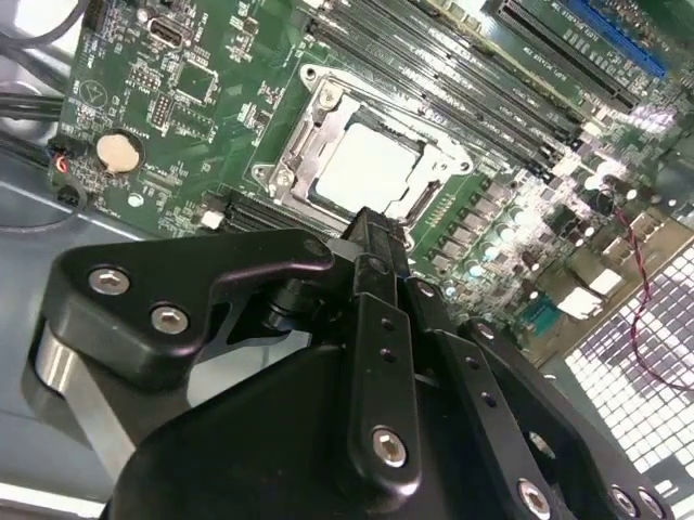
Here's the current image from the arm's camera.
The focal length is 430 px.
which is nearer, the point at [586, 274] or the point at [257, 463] the point at [257, 463]
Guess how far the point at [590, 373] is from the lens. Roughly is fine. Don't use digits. two hundred forty-nine millimetres
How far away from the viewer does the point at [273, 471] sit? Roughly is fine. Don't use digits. sixty-one millimetres
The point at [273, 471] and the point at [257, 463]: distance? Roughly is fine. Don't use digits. three millimetres
